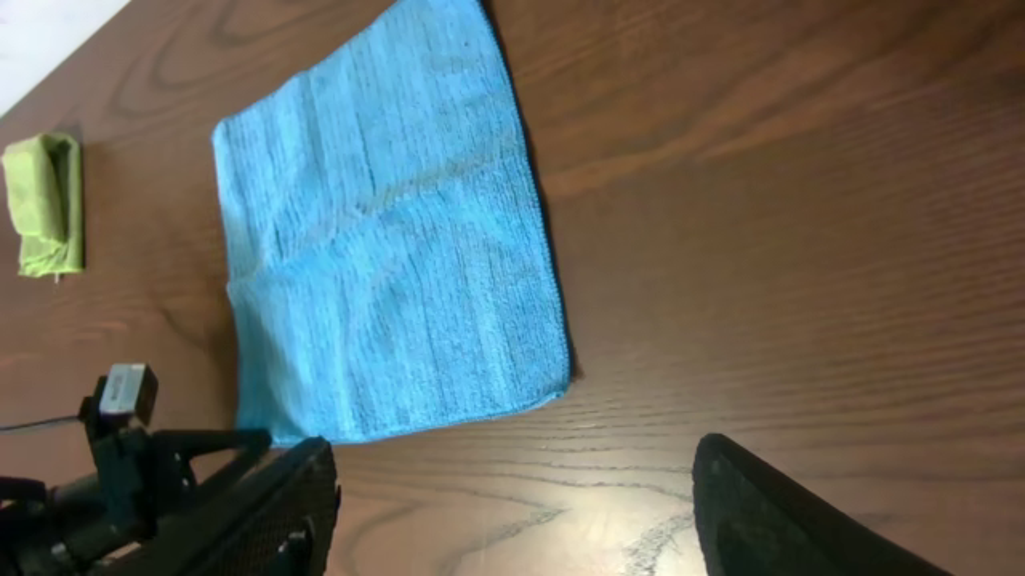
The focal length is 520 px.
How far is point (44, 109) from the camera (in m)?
0.657
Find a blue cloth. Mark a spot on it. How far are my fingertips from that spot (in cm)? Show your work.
Where the fingertips would meet: pixel (506, 476), depth ≈ 9.5 cm
Blue cloth: pixel (393, 293), depth ≈ 36.9 cm
Forward = object depth - fingertip depth = 36.9 - 9.5 = 27.4 cm
Right of the fingertips ≈ -8.1 cm
Down from the fingertips ≈ -2.9 cm
Straight-line distance = √(forward² + right² + down²) = √(27.4² + (-8.1)² + (-2.9)²) = 28.7 cm
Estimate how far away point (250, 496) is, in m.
0.070
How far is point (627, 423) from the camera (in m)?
0.287
